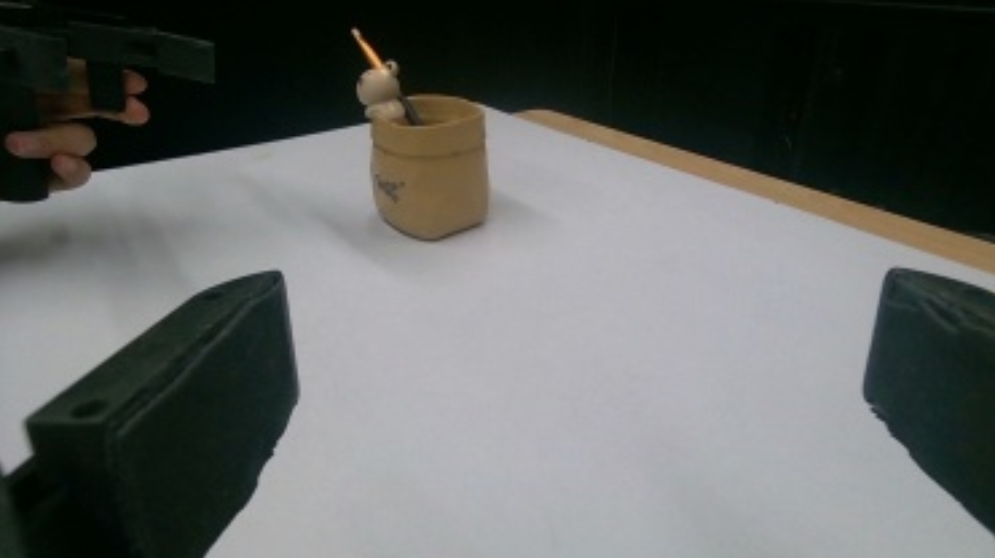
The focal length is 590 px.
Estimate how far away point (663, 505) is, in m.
0.201
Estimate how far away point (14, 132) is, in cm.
33.0
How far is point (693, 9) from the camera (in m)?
1.341
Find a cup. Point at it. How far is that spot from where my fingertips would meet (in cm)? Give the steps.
Where the fingertips would meet: at (570, 283), depth ≈ 11.2 cm
Cup: at (427, 156), depth ≈ 35.6 cm
Forward = object depth - fingertip depth = 35.6 - 11.2 = 24.4 cm
Right of the fingertips ≈ -6.8 cm
Down from the fingertips ≈ -6.3 cm
Distance = √(forward² + right² + down²) = √(24.4² + (-6.8)² + (-6.3)²) = 26.1 cm
